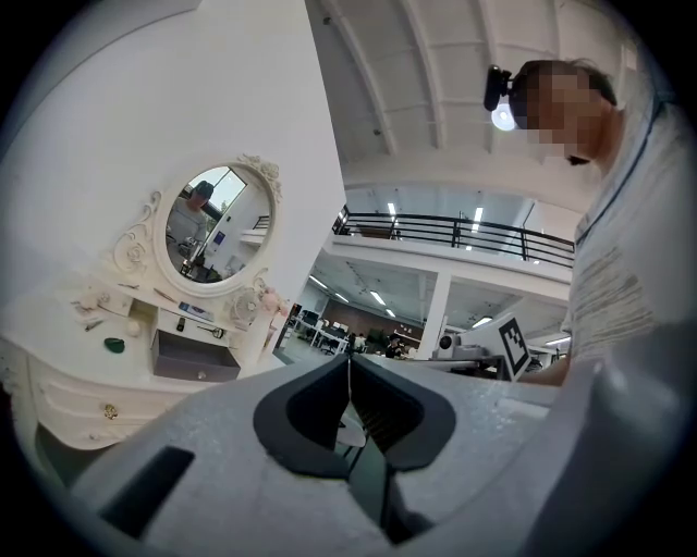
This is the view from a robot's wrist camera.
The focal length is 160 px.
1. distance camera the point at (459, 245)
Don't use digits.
two hundred eighty-six centimetres
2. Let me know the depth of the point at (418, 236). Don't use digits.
three hundred thirty-four centimetres
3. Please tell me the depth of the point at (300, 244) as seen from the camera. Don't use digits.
one hundred three centimetres
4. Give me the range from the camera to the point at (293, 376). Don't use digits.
seven centimetres
